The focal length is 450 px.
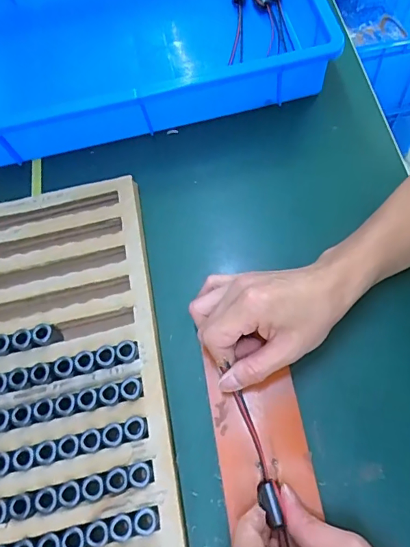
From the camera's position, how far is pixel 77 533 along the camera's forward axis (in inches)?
13.78

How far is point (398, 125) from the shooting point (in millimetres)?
1080

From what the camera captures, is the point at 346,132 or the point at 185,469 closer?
the point at 185,469

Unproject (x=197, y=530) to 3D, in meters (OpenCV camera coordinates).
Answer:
(-0.004, 0.198, 0.371)

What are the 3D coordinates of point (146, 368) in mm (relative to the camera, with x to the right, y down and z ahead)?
(-48, 78, 394)

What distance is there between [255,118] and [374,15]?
0.81 metres

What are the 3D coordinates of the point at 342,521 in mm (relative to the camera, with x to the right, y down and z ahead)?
(107, 189, 356)

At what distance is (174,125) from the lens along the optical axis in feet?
1.61

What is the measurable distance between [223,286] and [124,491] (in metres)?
0.17

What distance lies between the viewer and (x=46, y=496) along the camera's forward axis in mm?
362

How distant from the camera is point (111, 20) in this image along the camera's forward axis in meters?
0.57

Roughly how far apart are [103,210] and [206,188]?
4.32 inches

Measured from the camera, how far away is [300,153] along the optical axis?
0.49 m

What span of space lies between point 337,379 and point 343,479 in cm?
7.6

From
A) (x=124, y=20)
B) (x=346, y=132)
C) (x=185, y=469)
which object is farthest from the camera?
(x=124, y=20)

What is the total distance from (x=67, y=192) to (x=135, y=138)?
9.5 centimetres

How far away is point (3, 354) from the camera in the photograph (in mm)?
407

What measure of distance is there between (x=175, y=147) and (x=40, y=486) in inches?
13.21

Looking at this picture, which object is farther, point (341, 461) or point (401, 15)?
point (401, 15)

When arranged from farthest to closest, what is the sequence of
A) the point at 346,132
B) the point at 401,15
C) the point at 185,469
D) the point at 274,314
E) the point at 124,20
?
the point at 401,15 > the point at 124,20 > the point at 346,132 > the point at 185,469 > the point at 274,314

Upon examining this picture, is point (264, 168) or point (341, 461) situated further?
point (264, 168)

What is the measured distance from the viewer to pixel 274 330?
35.2cm

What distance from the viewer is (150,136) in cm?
48.6
